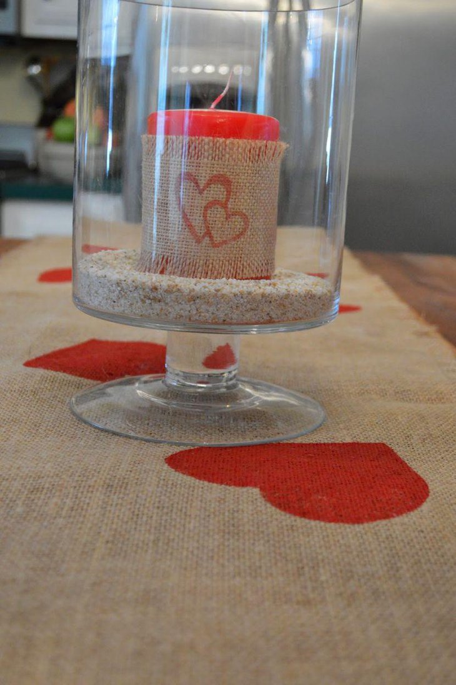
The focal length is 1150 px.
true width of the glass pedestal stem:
42mm.
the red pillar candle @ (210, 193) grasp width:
72mm.
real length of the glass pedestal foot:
143mm.
